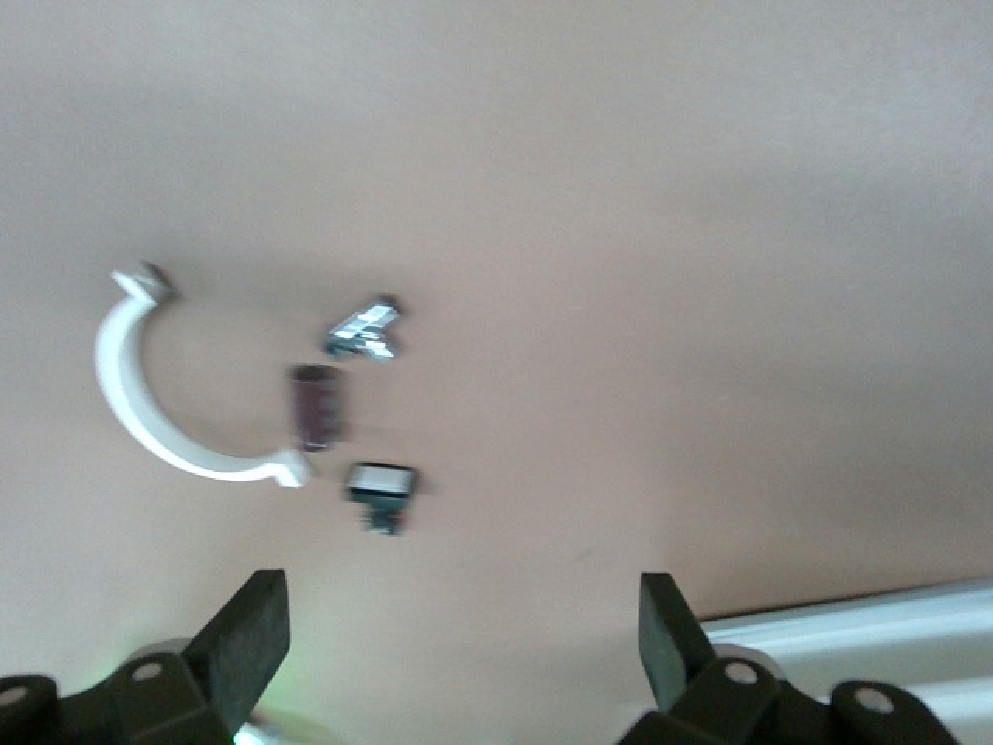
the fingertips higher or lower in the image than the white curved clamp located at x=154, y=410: Lower.
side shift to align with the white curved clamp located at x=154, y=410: 0.270 m left.
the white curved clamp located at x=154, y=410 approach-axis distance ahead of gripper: 0.318 m.
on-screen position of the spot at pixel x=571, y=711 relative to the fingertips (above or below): Below.
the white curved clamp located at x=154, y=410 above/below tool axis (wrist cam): 0.009 m up.
